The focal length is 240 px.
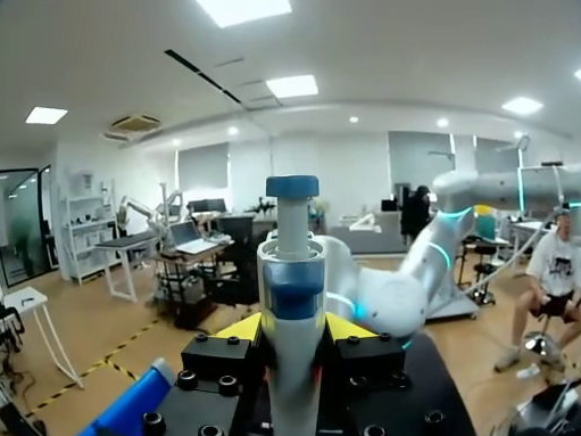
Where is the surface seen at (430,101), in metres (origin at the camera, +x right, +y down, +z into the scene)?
(2.209, -1.859, 3.050)

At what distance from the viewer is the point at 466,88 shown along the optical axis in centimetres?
225.1

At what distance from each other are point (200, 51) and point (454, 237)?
2407 mm

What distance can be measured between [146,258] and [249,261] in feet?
11.085

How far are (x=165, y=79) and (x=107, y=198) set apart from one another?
3.032 meters

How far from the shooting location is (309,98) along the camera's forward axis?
337.2 centimetres

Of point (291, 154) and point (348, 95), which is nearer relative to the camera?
point (348, 95)

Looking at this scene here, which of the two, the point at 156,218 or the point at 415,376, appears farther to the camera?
the point at 156,218

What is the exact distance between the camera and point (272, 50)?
193.5 centimetres

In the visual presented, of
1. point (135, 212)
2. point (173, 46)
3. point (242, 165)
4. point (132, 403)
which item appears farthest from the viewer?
point (242, 165)

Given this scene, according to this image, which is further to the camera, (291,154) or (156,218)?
(291,154)

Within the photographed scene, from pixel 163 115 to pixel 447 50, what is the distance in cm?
399.0

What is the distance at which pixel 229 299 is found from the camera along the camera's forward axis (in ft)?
5.543

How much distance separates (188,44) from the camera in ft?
5.242

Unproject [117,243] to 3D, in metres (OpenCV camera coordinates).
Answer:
(-2.262, 0.311, 2.566)

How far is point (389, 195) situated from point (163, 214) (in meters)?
4.430

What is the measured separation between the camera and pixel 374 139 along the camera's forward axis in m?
4.922

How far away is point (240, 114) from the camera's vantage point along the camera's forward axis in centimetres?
375.9

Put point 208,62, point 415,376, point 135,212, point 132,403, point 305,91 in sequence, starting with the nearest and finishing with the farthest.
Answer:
1. point 132,403
2. point 415,376
3. point 208,62
4. point 305,91
5. point 135,212

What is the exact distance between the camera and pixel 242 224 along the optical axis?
3.685m

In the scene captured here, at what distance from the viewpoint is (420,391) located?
1.376ft

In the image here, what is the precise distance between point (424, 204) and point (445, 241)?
14.365ft

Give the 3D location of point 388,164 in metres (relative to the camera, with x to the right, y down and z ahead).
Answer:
(2.147, -1.186, 4.933)
